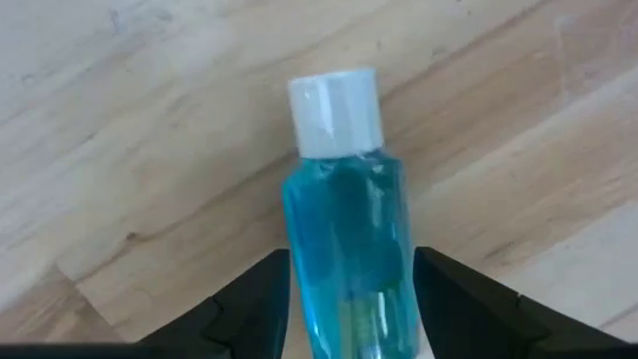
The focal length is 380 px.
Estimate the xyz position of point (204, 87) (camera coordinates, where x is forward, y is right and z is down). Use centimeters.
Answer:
(10.6, -3.2, -2.5)

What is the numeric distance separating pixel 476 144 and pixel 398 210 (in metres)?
0.04

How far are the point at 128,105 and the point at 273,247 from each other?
0.06 metres

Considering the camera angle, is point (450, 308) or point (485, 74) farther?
point (485, 74)

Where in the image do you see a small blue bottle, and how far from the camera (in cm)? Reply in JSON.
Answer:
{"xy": [349, 248], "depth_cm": 9.9}

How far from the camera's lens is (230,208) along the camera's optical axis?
11.5cm

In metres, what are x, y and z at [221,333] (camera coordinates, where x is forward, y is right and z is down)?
(0.059, -0.015, 0.024)

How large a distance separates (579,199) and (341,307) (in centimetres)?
9.4

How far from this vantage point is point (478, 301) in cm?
7.1

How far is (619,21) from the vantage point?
118 mm

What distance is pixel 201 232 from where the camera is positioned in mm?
115

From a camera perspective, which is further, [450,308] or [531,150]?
[531,150]

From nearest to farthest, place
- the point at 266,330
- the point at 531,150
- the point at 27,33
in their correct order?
the point at 266,330, the point at 27,33, the point at 531,150

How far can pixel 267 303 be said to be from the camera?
76 mm

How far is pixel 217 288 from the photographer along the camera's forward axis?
12.0cm

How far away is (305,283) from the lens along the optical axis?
10.5 cm

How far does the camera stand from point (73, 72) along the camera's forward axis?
101 millimetres
